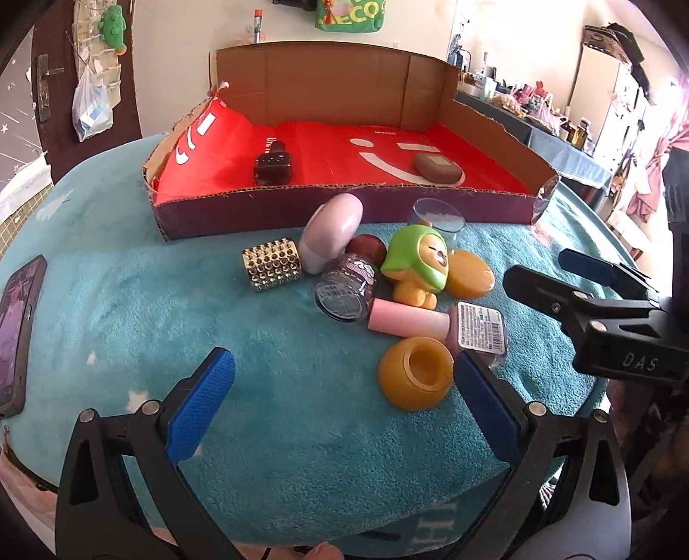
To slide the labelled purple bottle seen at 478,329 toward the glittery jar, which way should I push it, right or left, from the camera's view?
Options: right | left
left
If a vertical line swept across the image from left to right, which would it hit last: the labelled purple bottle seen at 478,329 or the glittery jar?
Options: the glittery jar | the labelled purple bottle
the labelled purple bottle
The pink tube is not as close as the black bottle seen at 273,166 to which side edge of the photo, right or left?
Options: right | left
left
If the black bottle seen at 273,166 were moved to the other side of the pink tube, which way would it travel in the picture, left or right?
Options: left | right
right
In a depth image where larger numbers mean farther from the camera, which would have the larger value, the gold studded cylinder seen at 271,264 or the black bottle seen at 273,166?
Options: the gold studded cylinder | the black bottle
the black bottle
